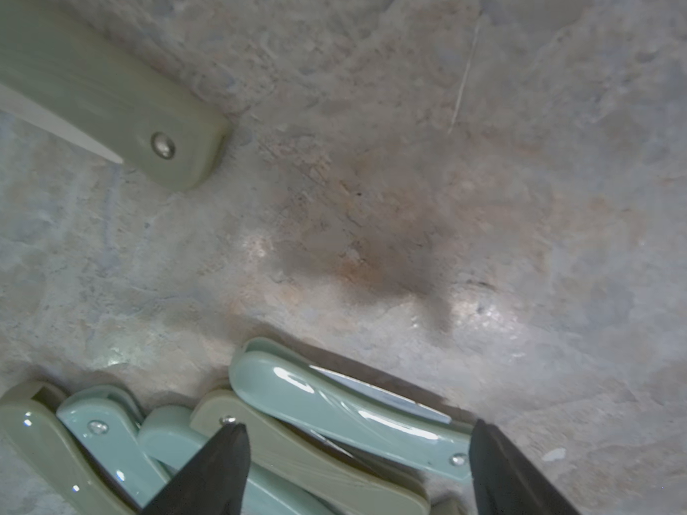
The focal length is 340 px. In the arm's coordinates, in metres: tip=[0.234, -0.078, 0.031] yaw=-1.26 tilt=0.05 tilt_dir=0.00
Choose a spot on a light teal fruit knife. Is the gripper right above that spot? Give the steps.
Light teal fruit knife: pixel (316, 398)
Spot straight below the gripper: (362, 383)
Gap right in the picture ≈ -0.015 m
Gap up in the picture ≈ 0.000 m
Picture right, in the arm's axes = (cos(yaw), sin(yaw)) = (cos(-1.26), sin(-1.26)) = (0.306, -0.952)
Picture up, in the arm's axes = (-sin(yaw), cos(yaw)) = (0.952, 0.306)
Move = gap right × picture right + gap up × picture up = -0.015 × (0.306, -0.952) + 0.000 × (0.952, 0.306) = (-0.005, 0.014) m
Target = tip + move = (0.234, -0.078) + (-0.005, 0.014) = (0.229, -0.064) m
Length of the move = √((-0.005)² + 0.014²) = 0.015 m
Lined up (within 0.02 m)? 0.015 < 0.02, so yes
